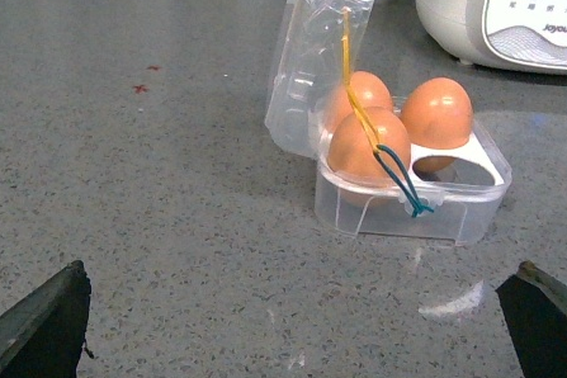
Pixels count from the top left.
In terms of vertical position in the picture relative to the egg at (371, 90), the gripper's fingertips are further down.
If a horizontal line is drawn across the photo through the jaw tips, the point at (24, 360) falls below it.
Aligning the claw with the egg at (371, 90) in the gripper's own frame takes 59 mm to the right and 33 mm down.
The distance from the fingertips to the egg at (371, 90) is 205 mm.
